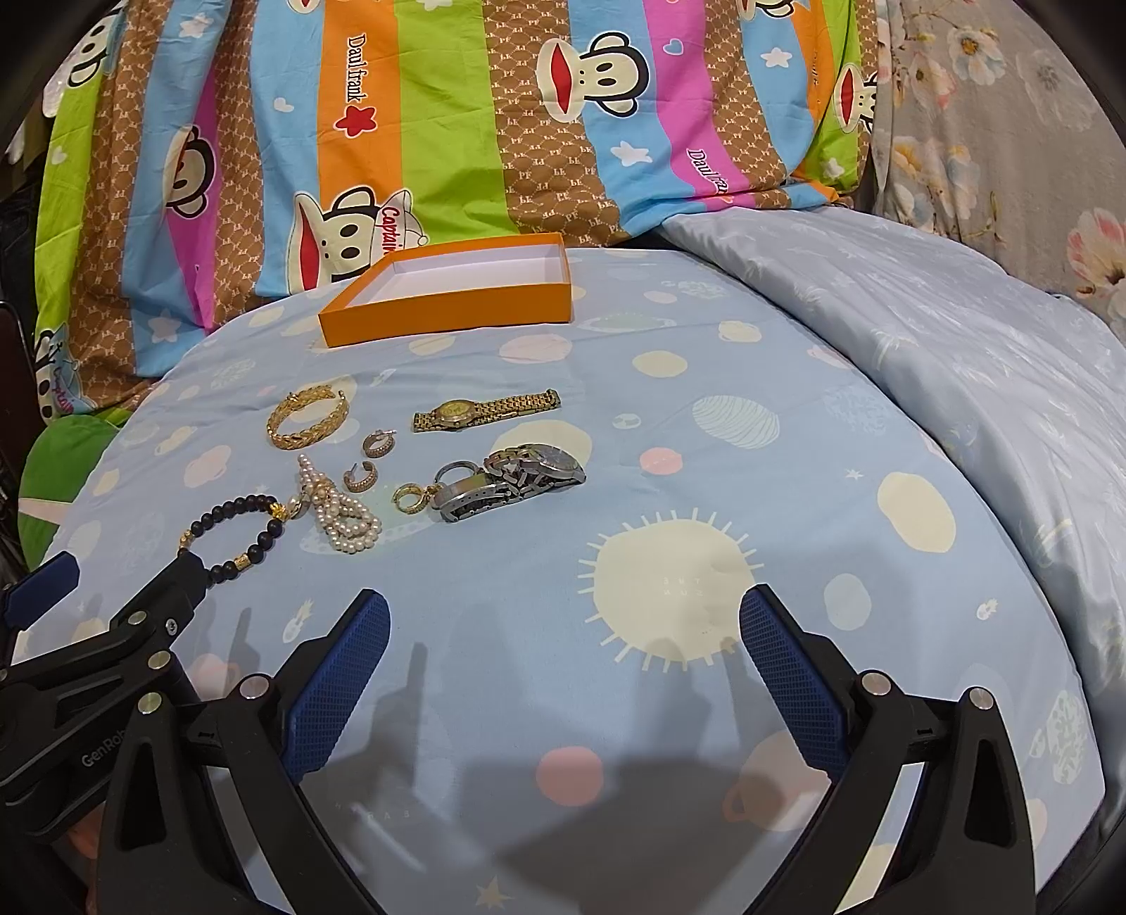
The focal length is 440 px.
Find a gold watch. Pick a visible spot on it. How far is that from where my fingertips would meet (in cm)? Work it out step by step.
Where the fingertips would meet: pixel (569, 593), depth ≈ 12.9 cm
Gold watch: pixel (455, 414), depth ≈ 22.5 cm
Forward = object depth − fingertip depth = 22.5 − 12.9 = 9.6 cm
Right of the fingertips ≈ -6.0 cm
Down from the fingertips ≈ -6.8 cm
Distance = √(forward² + right² + down²) = √(9.6² + (-6.0)² + (-6.8)²) = 13.2 cm
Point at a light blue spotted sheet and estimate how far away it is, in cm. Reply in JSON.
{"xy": [564, 732], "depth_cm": 11.4}
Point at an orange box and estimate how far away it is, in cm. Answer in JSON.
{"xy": [420, 274], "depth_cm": 44.5}
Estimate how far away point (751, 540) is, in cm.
16.2
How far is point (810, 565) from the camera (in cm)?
15.1
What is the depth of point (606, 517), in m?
0.175
